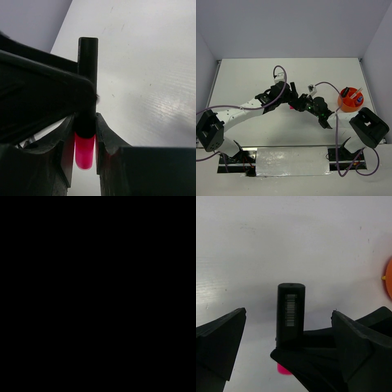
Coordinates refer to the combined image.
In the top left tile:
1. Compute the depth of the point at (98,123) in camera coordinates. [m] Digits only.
0.112
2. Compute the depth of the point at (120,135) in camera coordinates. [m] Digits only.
0.266
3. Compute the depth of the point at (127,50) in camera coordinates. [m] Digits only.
0.313
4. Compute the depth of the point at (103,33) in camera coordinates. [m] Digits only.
0.392
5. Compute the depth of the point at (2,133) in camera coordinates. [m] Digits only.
0.076
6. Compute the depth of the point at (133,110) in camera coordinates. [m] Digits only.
0.262
